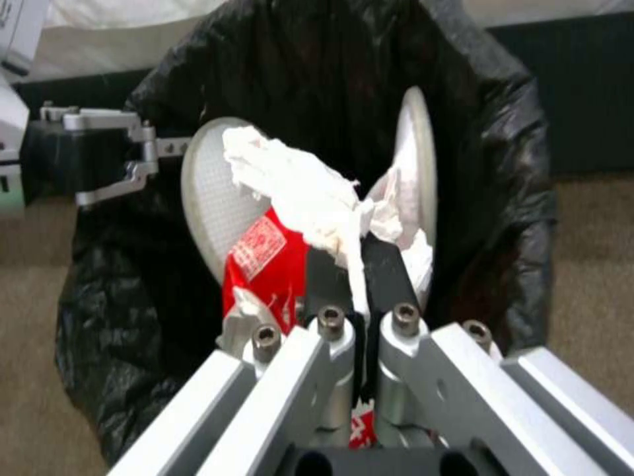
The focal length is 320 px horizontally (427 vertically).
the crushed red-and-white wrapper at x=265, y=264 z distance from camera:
8 inches.
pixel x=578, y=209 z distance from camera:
22 inches.
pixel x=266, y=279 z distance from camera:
8 inches.
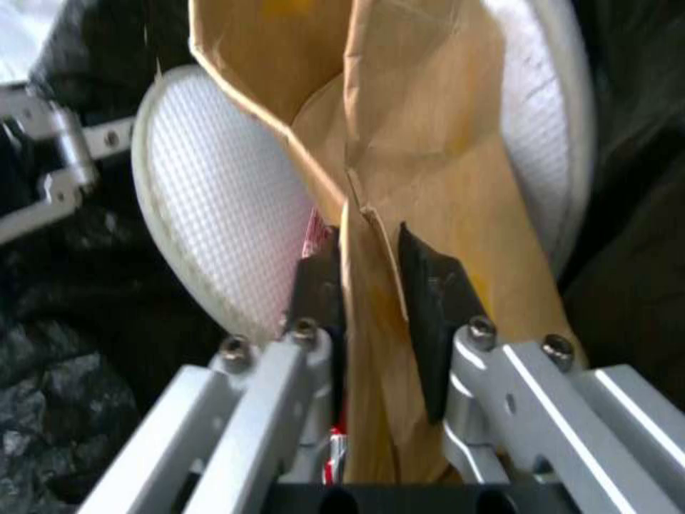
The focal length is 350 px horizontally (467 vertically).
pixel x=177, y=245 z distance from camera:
7 inches.
